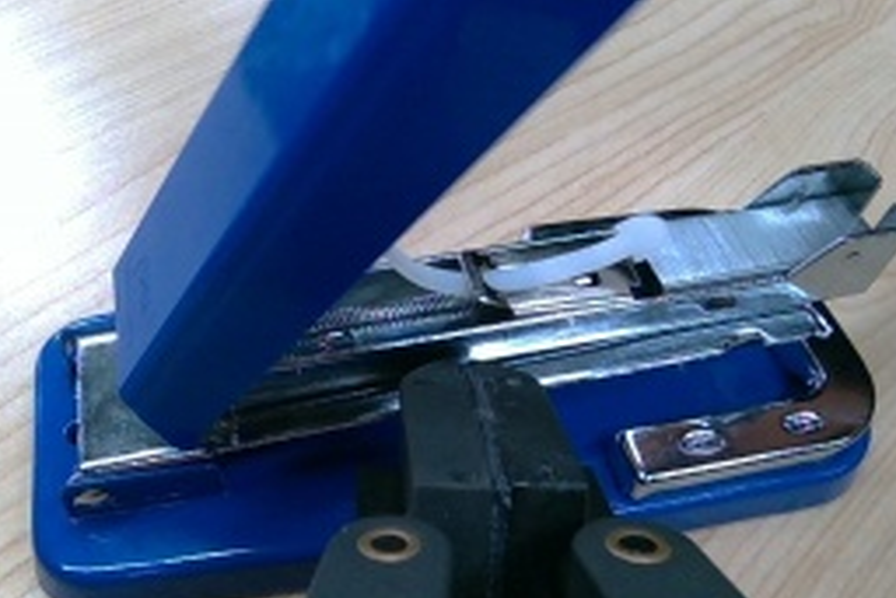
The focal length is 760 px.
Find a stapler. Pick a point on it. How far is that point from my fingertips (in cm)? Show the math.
Where the fingertips would meet: pixel (456, 430), depth ≈ 11.2 cm
Stapler: pixel (215, 442), depth ≈ 10.5 cm
Forward = object depth − fingertip depth = 10.5 − 11.2 = -0.7 cm
Right of the fingertips ≈ -3.4 cm
Down from the fingertips ≈ 0.2 cm
Distance = √(forward² + right² + down²) = √((-0.7)² + (-3.4)² + 0.2²) = 3.5 cm
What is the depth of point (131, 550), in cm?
10.3
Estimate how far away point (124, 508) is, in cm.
10.5
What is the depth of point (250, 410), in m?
0.10
